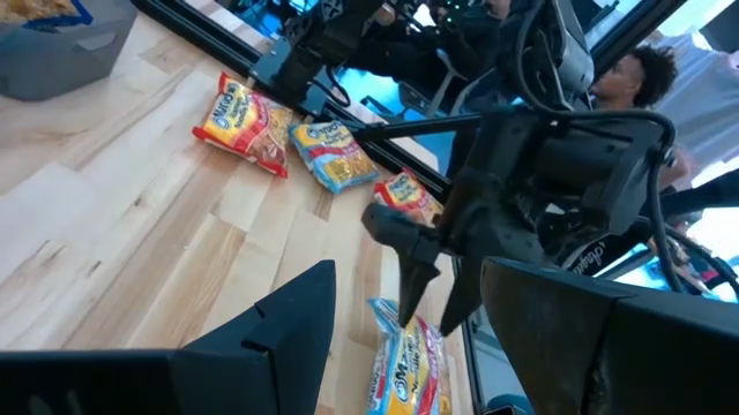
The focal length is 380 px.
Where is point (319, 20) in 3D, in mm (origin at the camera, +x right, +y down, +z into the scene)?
(-78, -277, 538)

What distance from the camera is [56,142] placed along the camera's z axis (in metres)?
0.337

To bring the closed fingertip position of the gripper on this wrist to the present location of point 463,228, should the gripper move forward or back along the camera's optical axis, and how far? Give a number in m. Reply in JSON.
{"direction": "forward", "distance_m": 0.196}

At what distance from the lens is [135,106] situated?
423 mm

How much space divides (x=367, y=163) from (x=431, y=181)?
0.654 feet

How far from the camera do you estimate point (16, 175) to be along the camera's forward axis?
0.298 m

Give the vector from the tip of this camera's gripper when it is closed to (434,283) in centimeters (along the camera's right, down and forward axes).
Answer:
(8.4, 9.1, 46.2)

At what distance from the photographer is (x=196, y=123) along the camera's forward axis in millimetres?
469

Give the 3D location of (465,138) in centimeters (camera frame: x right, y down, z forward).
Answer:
(17.1, -13.3, 68.6)

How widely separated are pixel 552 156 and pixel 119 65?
494 millimetres

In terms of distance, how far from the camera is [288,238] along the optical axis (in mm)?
438

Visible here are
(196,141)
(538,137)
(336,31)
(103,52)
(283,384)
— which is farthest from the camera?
(336,31)

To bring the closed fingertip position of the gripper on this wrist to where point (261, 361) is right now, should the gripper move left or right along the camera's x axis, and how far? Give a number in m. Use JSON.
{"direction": "left", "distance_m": 0.026}

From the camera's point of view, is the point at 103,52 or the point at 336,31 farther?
the point at 336,31

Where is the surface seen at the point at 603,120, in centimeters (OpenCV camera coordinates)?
(16.2, -6.4, 26.0)

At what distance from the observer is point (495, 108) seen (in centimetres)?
31.0

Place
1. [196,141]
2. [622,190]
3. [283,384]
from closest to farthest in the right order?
1. [283,384]
2. [622,190]
3. [196,141]

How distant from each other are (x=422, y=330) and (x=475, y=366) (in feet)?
0.464

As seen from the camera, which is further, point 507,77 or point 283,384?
point 507,77

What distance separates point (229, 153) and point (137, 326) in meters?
0.246

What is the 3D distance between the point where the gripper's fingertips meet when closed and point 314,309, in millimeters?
38

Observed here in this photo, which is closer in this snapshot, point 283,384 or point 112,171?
point 283,384

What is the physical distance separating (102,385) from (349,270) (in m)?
0.437

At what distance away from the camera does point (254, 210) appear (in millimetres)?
434

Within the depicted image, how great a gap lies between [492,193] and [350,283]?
0.225 m

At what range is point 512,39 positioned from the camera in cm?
29.2

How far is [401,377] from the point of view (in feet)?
1.130
